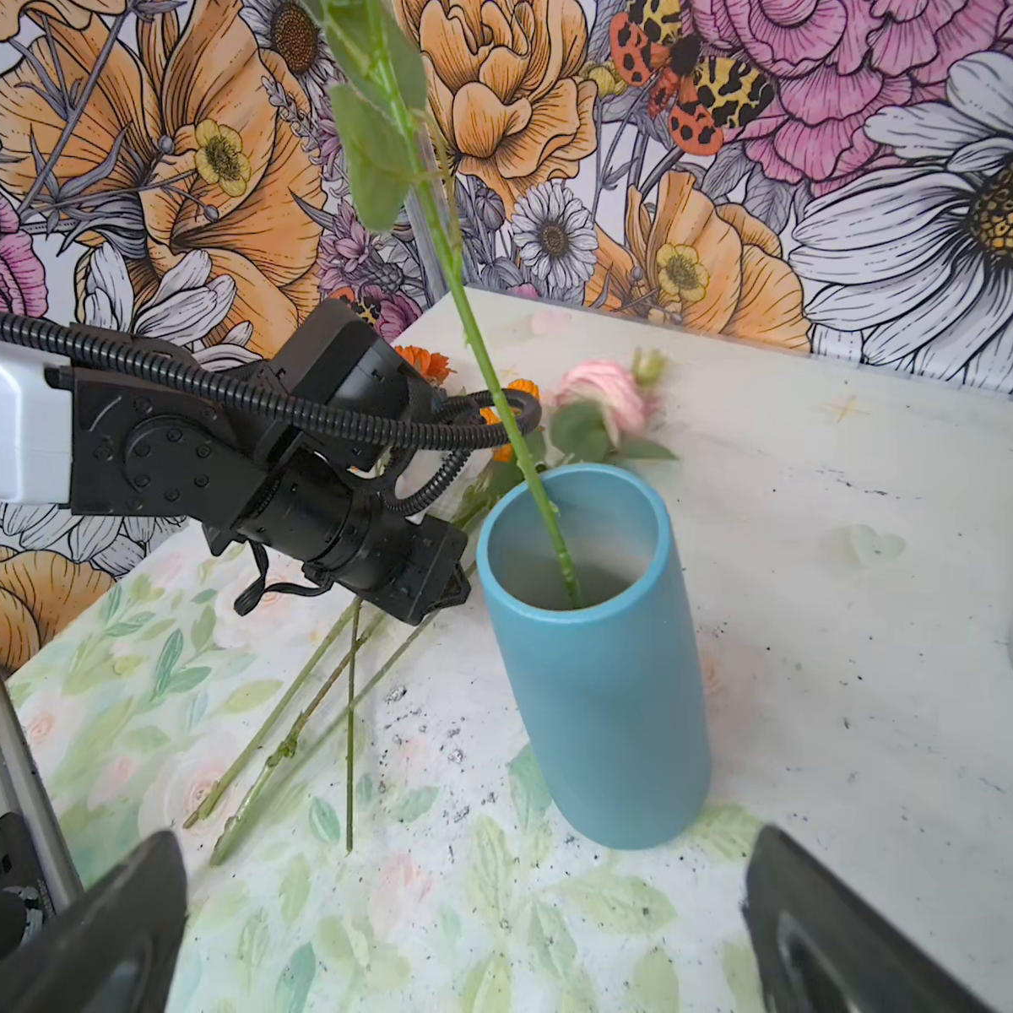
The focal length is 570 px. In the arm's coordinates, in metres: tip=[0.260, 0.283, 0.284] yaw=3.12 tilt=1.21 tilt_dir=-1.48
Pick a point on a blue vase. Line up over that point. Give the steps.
Blue vase: at (601, 666)
Going straight down, the gripper lands at: (611, 1000)
Error right in the picture ≈ 0.027 m
Error up in the picture ≈ 0.075 m
Picture right, in the arm's axes = (cos(yaw), sin(yaw)) = (cos(3.12), sin(3.12)) = (-1.000, 0.022)
Picture up, in the arm's axes = (-sin(yaw), cos(yaw)) = (-0.022, -1.000)
Move = error right × picture right + error up × picture up = 0.027 × (-1.000, 0.022) + 0.075 × (-0.022, -1.000) = (-0.029, -0.074) m
New position = tip + move = (0.260, 0.283) + (-0.029, -0.074) = (0.231, 0.209) m
Length of the move = √((-0.029)² + (-0.074)²) = 0.079 m
Already lined up (within 0.02 m)? 0.079 ≥ 0.02, so no
